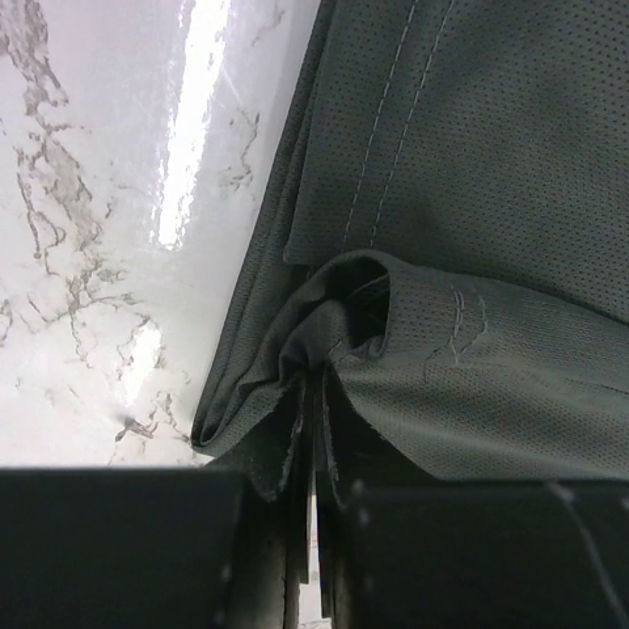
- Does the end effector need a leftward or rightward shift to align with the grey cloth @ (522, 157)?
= right
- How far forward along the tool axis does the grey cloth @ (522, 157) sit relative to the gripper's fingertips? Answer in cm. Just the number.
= 2.0
